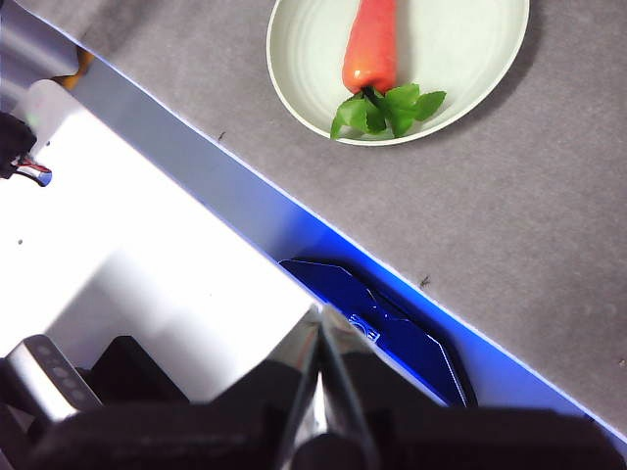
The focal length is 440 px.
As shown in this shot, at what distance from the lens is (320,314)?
12.4cm

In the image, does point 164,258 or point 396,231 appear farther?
point 164,258

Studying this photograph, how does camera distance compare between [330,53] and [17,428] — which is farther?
[330,53]

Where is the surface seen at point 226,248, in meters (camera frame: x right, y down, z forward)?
(-0.080, 0.012, 0.374)

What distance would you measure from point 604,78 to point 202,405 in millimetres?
349

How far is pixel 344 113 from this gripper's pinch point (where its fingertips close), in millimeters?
217

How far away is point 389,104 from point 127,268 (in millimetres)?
271

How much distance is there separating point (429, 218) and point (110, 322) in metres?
0.29

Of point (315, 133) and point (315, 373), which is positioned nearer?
point (315, 373)

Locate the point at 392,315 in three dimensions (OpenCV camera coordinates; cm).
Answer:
(15.3, 17.8, 95.5)

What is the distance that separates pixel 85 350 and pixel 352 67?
1.109 feet

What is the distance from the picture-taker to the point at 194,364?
36.4 cm

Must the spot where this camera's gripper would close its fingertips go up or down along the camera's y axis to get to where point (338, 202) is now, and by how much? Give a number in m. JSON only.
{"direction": "up", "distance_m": 0.051}

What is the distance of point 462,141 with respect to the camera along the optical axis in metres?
0.33

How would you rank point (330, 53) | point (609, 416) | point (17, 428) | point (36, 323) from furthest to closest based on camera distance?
1. point (36, 323)
2. point (330, 53)
3. point (17, 428)
4. point (609, 416)

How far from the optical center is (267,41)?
0.37 metres

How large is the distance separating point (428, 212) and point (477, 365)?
73.5cm

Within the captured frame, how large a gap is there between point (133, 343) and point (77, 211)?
0.484ft

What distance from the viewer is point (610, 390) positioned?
0.27m

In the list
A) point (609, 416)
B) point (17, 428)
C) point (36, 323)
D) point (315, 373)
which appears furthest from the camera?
point (36, 323)

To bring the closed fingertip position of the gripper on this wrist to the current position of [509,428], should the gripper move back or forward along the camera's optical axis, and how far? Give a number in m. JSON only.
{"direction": "back", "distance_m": 0.079}

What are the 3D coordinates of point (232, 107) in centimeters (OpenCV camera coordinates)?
(-8.0, -11.4, 40.0)

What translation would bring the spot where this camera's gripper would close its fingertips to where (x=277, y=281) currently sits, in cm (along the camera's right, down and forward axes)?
(-3.5, 1.3, 22.1)

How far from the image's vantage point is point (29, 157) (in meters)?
0.46

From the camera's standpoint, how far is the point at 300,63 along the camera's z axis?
15.19 inches

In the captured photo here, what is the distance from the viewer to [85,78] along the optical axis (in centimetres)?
154.9

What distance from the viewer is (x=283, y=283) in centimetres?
35.3
